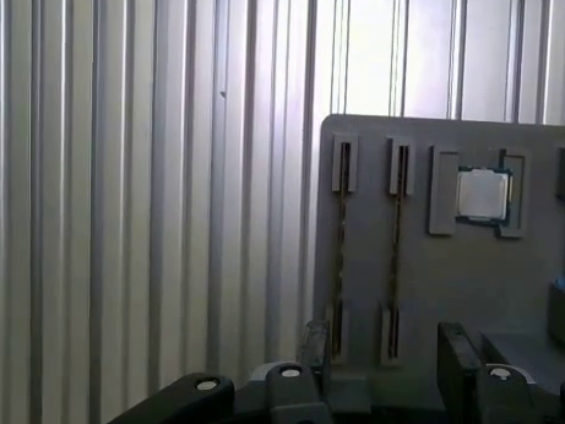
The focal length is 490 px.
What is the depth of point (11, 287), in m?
0.322
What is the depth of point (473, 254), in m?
0.325
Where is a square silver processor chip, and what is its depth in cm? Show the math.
Pixel: (484, 189)
Endpoints: (457, 194), (508, 194)
Apparent size = 508 - 457 = 51 px
Real size ≈ 3.2 cm
Distance = focal length * real size / apparent size = 490 * 3.2 / 51 = 30.7 cm
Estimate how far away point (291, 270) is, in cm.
32.7
